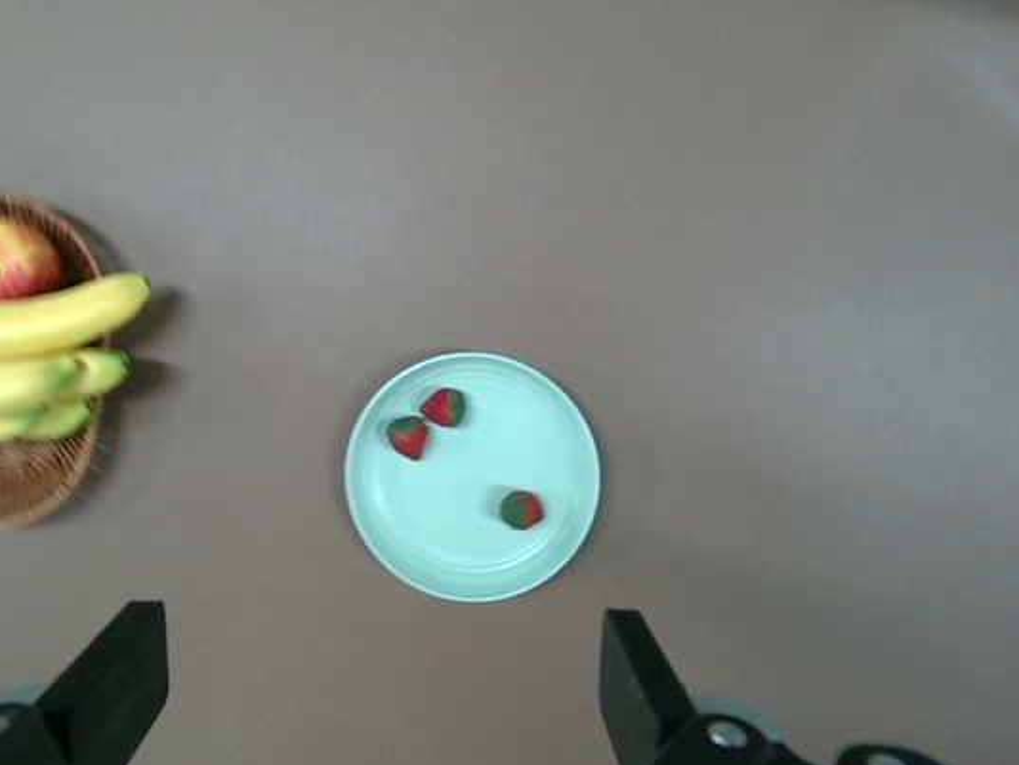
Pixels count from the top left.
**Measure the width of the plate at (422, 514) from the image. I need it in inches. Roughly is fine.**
8 inches

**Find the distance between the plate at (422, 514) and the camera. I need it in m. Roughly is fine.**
0.61 meters

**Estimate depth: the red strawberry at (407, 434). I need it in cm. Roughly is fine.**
58 centimeters

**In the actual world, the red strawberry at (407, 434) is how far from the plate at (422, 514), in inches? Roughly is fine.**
3 inches

